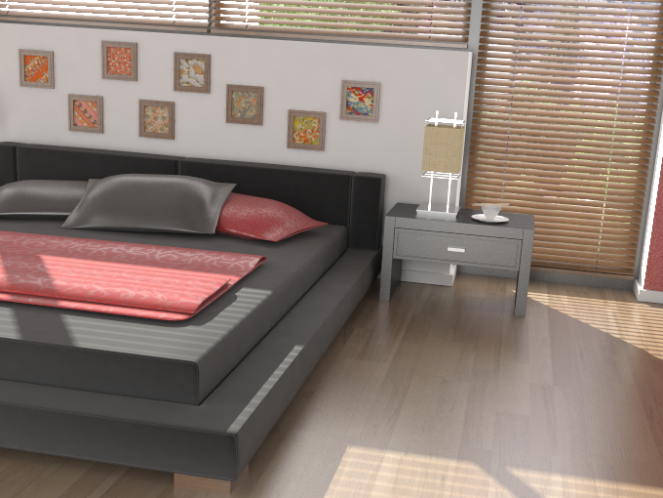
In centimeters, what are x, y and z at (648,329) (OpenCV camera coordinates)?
(147, 37, 396)

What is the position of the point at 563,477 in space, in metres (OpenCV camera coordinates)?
(0.68, 0.67, 2.49)

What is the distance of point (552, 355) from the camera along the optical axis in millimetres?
3535

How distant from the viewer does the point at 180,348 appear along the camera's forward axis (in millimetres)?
2511

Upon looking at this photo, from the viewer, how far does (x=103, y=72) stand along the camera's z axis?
4.71 metres

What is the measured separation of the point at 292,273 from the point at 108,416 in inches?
48.0

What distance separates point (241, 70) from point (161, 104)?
0.48 metres

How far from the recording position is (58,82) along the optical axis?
4791 millimetres

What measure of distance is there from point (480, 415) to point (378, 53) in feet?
7.08

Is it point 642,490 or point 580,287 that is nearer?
point 642,490

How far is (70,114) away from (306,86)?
4.39 feet

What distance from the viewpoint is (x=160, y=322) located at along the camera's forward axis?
2727 millimetres

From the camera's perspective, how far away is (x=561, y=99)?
4515mm

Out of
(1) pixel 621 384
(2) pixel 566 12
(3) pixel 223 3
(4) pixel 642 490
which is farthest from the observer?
(3) pixel 223 3

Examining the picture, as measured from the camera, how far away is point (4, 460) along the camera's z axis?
2447mm

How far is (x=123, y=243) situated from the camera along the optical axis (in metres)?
3.56

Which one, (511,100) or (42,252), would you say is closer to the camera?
(42,252)

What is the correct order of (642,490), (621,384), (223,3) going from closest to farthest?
(642,490) < (621,384) < (223,3)

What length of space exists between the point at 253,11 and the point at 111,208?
152 centimetres

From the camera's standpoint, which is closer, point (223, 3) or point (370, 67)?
point (370, 67)

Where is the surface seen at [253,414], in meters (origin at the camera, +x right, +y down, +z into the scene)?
(-0.22, 0.46, 2.39)

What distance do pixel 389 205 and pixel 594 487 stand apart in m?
2.33

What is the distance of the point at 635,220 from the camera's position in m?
4.55
